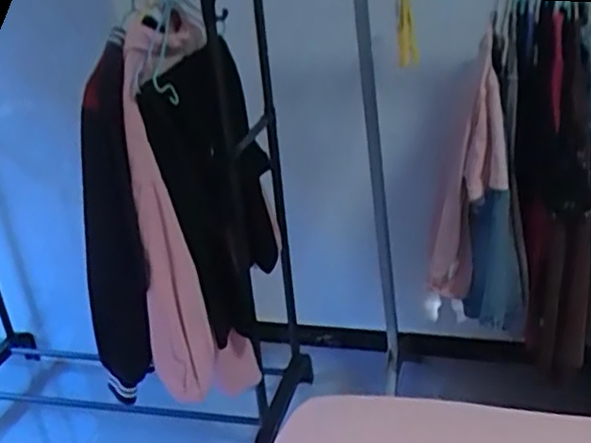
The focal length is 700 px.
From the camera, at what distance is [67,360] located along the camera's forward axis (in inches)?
89.78

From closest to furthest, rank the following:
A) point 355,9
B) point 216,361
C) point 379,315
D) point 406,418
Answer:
1. point 406,418
2. point 216,361
3. point 355,9
4. point 379,315

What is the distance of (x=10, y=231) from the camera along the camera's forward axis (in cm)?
221.9

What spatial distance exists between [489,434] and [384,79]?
0.78 meters

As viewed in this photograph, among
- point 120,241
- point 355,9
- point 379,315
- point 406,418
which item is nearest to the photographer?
point 406,418

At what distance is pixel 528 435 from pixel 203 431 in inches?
43.43

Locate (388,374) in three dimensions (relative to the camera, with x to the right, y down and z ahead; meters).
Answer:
(0.254, 0.417, 1.888)

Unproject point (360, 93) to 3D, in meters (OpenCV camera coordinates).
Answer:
(0.149, -0.292, 1.588)

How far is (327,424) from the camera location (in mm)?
1161

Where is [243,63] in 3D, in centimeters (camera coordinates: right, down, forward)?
(-12.3, -37.5, 166.0)

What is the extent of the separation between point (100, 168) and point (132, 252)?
160 millimetres

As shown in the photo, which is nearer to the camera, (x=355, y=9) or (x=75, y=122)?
(x=355, y=9)

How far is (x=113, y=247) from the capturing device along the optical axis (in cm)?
127.3

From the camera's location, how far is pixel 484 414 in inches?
42.90

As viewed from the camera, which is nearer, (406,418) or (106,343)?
(406,418)

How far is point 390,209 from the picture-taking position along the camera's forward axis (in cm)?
166.9

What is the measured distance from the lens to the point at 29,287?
7.442ft

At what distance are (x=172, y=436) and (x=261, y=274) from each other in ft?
1.72

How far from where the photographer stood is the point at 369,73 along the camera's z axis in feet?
5.04

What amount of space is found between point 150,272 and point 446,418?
58.0 centimetres

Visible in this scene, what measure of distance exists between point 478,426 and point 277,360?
1165mm

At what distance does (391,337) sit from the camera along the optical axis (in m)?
1.90

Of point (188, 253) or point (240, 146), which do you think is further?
point (240, 146)
